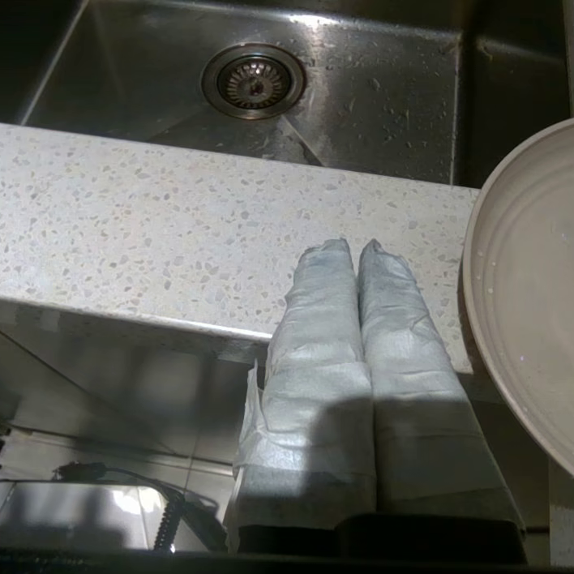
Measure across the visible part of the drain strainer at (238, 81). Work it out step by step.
Real size ~ 11.4 cm
Edge pixels: (202, 81), (303, 81)
Apparent size = 303 - 202 = 101 px
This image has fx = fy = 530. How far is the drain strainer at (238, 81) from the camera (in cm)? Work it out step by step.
Distance from the camera = focal length * real size / apparent size = 530 * 11.4 / 101 = 59.8 cm
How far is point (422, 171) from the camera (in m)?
0.538
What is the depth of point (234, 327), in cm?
23.6
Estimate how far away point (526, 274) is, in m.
0.236
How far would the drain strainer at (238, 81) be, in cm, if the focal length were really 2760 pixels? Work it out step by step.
Distance from the camera = focal length * real size / apparent size = 2760 * 11.4 / 101 = 311.5 cm
